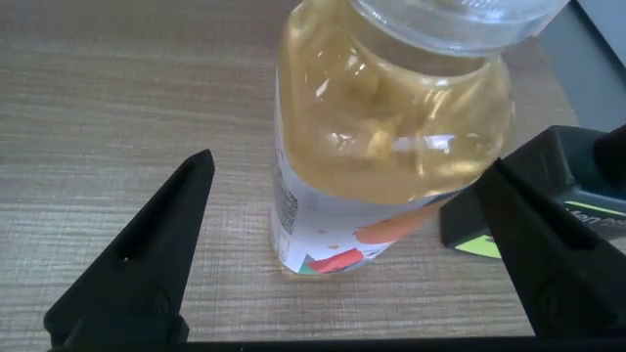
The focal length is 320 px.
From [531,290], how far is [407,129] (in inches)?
2.09

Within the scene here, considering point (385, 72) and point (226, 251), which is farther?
point (226, 251)

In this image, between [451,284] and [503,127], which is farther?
[451,284]

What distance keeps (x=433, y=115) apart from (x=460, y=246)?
0.163 metres

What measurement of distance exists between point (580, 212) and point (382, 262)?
0.109 meters

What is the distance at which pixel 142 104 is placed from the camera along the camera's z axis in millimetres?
231

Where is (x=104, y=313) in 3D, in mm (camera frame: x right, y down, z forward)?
(-41, 27, 62)

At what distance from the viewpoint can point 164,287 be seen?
7.9cm

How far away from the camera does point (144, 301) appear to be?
0.069 metres

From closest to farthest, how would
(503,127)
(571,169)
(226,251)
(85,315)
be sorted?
(85,315) < (503,127) < (571,169) < (226,251)

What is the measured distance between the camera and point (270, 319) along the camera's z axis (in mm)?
184

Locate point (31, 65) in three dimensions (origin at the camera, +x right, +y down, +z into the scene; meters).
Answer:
(-0.200, -0.079, 0.226)

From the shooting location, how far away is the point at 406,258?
0.215 metres

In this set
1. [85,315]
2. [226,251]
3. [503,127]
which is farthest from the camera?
[226,251]

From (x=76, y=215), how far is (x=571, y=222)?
23.5cm

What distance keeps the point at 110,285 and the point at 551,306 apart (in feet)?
0.330

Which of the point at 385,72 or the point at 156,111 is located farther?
the point at 156,111

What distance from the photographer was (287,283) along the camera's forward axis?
0.195 meters

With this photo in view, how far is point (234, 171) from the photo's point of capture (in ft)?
0.722

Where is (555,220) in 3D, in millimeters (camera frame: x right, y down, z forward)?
(63, 12, 81)

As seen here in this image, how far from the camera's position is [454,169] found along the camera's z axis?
0.275 feet

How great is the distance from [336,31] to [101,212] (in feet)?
0.609

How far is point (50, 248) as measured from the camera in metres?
0.179
